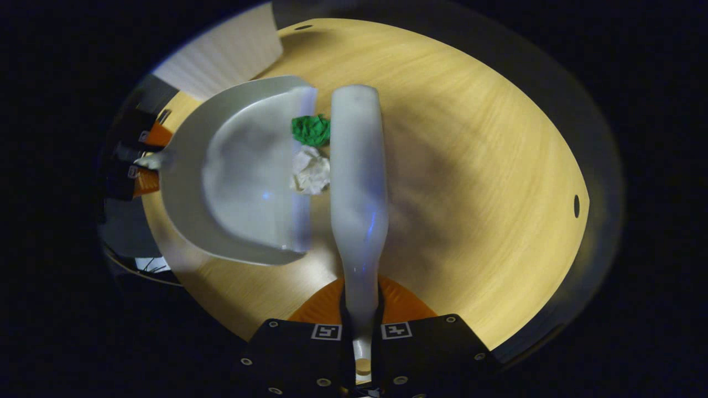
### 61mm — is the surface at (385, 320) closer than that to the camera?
no

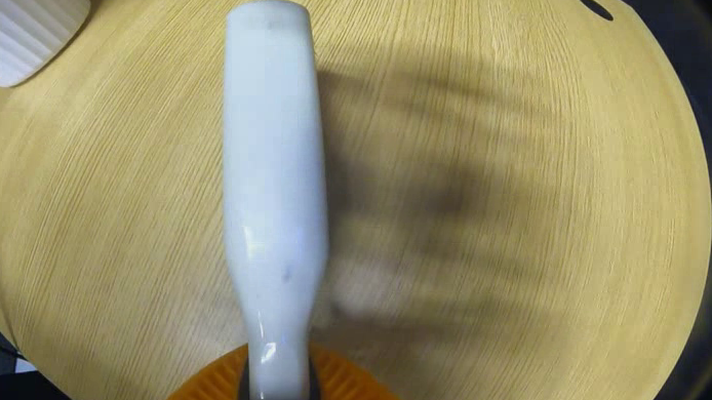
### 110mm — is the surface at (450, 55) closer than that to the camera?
no

